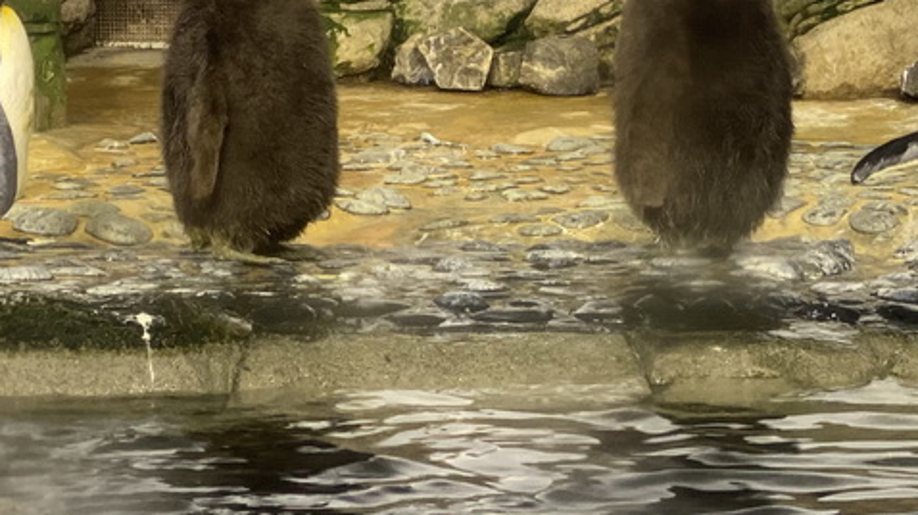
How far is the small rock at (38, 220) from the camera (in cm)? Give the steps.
Endpoints: (6, 219), (80, 223)
True span ~ 24.6 cm
Span in pixels = sqrt((80 - 6)**2 + (223 - 219)**2) = 74 px
Focal length ~ 1930 px
Distance from the camera = focal length * true span / span in pixels = 1930 * 24.6 / 74 = 641.6 cm
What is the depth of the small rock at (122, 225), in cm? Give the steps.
Endpoints: (87, 216), (149, 241)
True span ~ 21.9 cm
Span in pixels = sqrt((149 - 87)**2 + (241 - 216)**2) = 67 px
Distance from the camera = focal length * true span / span in pixels = 1930 * 21.9 / 67 = 630.9 cm
